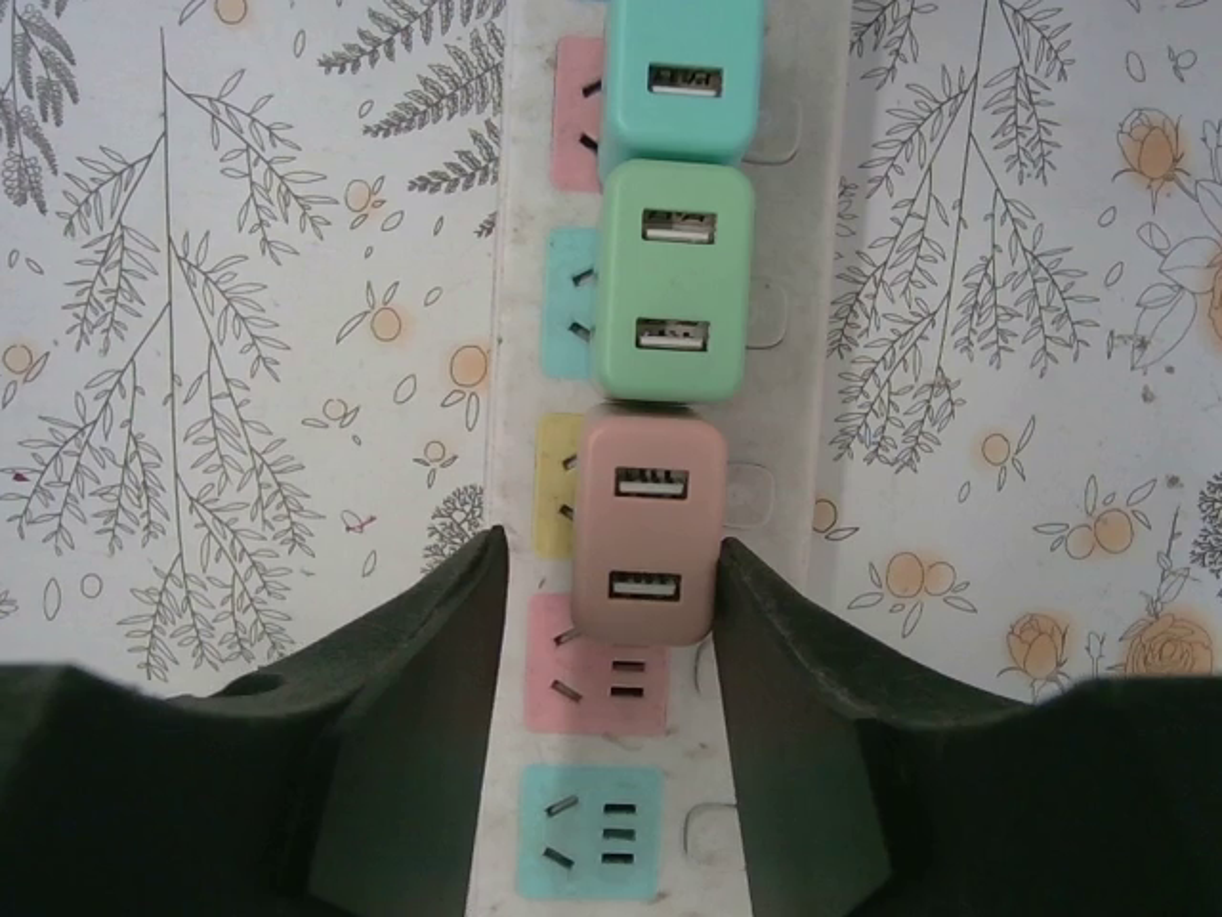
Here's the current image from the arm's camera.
In the real scene, the pink plug at <650, 518> and the white socket strip at <816, 287> are separated by 0.078 m, point to point.
Judging from the image, the pink plug at <650, 518> is about 0.041 m long.
A string stretched from the green plug at <673, 287> to the teal plug at <686, 75> would measure 0.036 m.
In camera coordinates, the pink plug at <650, 518> has a depth of 0.128 m.
In reality, the pink plug at <650, 518> is 0.026 m wide.
